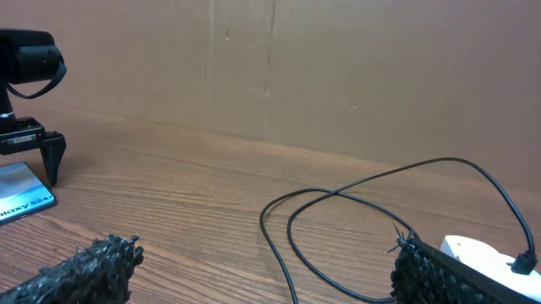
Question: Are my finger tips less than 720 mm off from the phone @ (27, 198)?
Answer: yep

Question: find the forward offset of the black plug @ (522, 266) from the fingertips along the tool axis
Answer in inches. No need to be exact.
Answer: Close to 5 in.

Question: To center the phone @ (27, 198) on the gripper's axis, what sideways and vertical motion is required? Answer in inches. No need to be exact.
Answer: To center the phone @ (27, 198) on the tool axis, the gripper moves 13 in to the left and 6 in down.

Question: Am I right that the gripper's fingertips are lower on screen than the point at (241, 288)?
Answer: Nope.

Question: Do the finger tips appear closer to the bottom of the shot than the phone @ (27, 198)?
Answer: Yep.

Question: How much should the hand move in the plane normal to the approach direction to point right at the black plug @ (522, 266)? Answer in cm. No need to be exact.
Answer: The gripper should go 25 cm to the right and 14 cm down.

